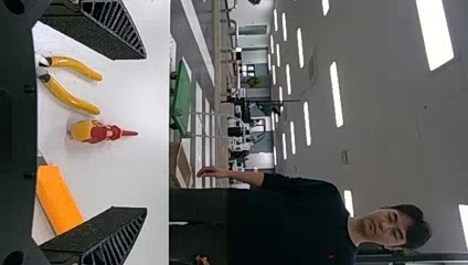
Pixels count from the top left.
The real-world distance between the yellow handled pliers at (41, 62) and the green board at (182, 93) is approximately 2.676 meters.
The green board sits 2.880 meters from the camera.
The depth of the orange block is 0.270 meters.
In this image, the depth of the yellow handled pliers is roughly 0.268 meters.
